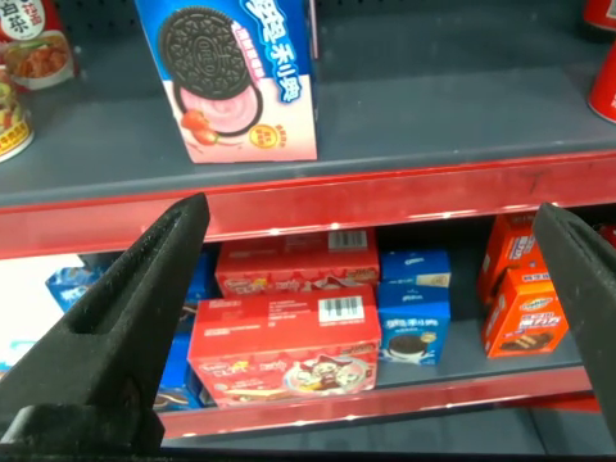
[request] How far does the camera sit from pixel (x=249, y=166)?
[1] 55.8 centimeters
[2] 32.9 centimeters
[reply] 2
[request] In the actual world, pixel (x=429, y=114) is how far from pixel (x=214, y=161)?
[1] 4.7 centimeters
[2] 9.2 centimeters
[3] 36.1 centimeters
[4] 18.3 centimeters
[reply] 4
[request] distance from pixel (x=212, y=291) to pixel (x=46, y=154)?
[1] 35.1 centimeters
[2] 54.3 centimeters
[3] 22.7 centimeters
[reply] 1
